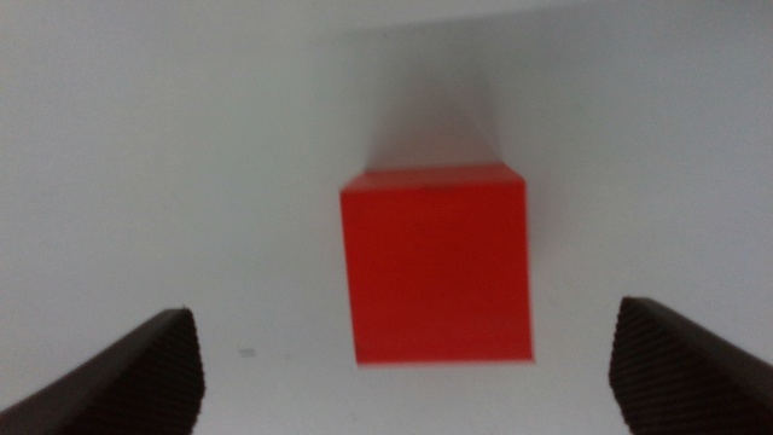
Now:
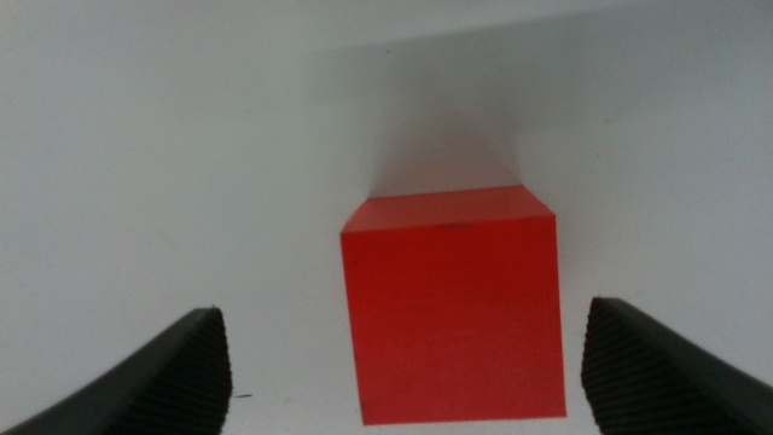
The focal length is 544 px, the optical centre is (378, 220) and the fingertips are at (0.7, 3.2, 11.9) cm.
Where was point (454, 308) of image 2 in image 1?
[438, 263]
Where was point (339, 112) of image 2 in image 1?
[340, 91]
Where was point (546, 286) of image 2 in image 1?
[516, 245]
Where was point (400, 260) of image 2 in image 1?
[390, 219]
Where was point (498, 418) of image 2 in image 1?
[474, 361]
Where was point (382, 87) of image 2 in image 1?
[379, 69]
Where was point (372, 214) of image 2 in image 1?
[367, 181]
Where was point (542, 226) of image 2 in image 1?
[515, 190]
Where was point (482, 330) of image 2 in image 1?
[462, 284]
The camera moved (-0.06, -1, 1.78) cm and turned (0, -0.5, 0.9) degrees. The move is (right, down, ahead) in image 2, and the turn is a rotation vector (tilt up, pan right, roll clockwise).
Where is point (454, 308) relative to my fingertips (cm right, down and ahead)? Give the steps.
Same point in image 1: (438, 263)
Lens distortion: small
Without the rotation = (438, 263) rotated by (0, 0.5, -0.9) degrees = (443, 262)
Parallax in y = 262 − 308 = -46 px
Pixels from centre = 262 − 220 = 42 px
Depth = (focal length × move down − pixels from centre × move ahead) ÷ parallax = (544 × (-1) − 42 × 1.78) ÷ (-46) = (-544 − 74.76) ÷ (-46) = -618.76 ÷ (-46) = 13.5 cm
Right of the camera = (x − centre x) × depth ÷ focal length = (454 − 378) × 13.5 ÷ 544 = 1.9 cm
Down from the camera = (y − centre y) × depth ÷ focal length = (308 − 220) × 13.5 ÷ 544 = 2.2 cm
Offset = (right, down, depth) − fingertips = (1.9, 2.2, 13.5) − (0.7, 3.2, 11.9) = (1.2, -1.0, 1.6) cm
If I closed now, would that point be between the fingertips? no
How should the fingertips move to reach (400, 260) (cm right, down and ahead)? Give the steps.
Same point in image 1: (390, 219)
Lens distortion: small
Without the rotation = (390, 219) rotated by (0, 0.5, -0.9) degrees = (395, 219)
Parallax in y = 219 − 260 = -41 px
Pixels from centre = 219 − 220 = -1 px
Depth = (focal length × move down − pixels from centre × move ahead) ÷ parallax = (544 × (-1) − (-1) × 1.78) ÷ (-41) = (-544 − (-1.78)) ÷ (-41) = -542.22 ÷ (-41) = 13.2 cm
Right of the camera = (x − centre x) × depth ÷ focal length = (400 − 378) × 13.2 ÷ 544 = 0.5 cm
Down from the camera = (y − centre y) × depth ÷ focal length = (260 − 220) × 13.2 ÷ 544 = 1.0 cm
Offset = (right, down, depth) − fingertips = (0.5, 1.0, 13.2) − (0.7, 3.2, 11.9) = (-0.2, -2.2, 1.3) cm
If I closed now, would that point be between the fingertips? no
